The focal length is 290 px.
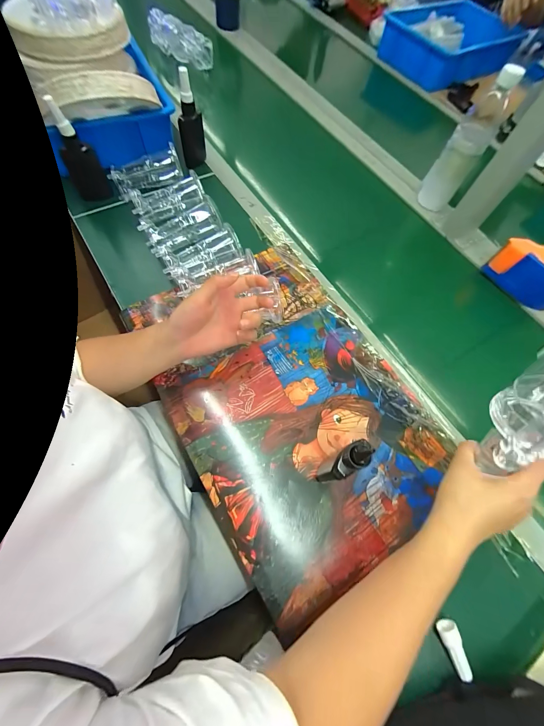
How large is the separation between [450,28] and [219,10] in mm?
765

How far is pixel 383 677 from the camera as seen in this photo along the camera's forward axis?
0.24m

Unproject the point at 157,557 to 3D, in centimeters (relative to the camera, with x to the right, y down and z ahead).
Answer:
(-10.9, 18.6, 27.7)

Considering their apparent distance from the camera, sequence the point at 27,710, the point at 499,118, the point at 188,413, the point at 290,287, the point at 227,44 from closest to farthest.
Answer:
the point at 27,710
the point at 188,413
the point at 290,287
the point at 499,118
the point at 227,44

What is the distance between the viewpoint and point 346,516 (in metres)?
0.38

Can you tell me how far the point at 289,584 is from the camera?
13.38 inches

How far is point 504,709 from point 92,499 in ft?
1.50

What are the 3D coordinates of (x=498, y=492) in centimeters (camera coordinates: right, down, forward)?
(22.0, 12.6, 28.1)

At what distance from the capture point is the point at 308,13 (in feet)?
3.63

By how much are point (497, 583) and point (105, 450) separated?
0.49m

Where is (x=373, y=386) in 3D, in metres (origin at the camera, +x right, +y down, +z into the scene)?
(0.160, 0.037, 0.455)

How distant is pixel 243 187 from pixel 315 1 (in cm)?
108.8

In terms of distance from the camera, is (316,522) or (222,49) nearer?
(316,522)

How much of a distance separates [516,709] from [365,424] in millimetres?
313

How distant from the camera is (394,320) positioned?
0.88 m

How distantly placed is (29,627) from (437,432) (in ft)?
1.55

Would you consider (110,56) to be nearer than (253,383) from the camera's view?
No

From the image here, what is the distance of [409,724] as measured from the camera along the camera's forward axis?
0.28 metres

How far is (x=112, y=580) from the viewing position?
0.735ft

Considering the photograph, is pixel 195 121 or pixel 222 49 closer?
pixel 195 121

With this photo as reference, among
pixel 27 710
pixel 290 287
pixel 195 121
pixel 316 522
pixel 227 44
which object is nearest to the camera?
pixel 27 710

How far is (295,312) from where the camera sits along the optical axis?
499mm

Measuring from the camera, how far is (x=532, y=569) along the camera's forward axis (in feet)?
1.21
